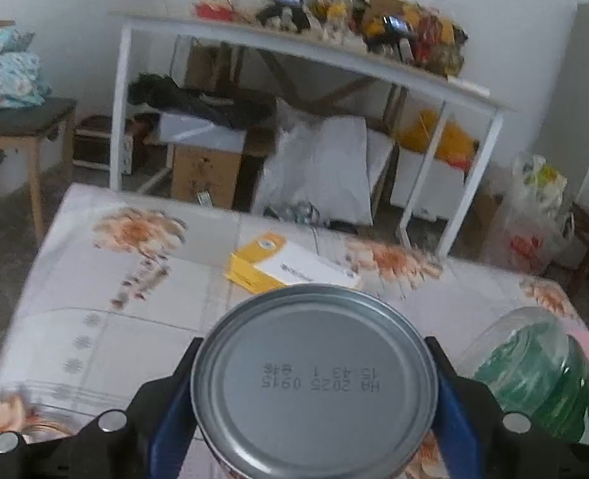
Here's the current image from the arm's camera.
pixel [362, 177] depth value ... 1.62 m
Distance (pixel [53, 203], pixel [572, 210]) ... 2.33 m
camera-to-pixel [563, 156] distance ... 1.86 m
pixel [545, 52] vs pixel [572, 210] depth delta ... 0.31 m
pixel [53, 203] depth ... 1.29 m
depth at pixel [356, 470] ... 0.08 m
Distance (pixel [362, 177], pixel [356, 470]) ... 1.59 m
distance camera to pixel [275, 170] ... 1.44 m
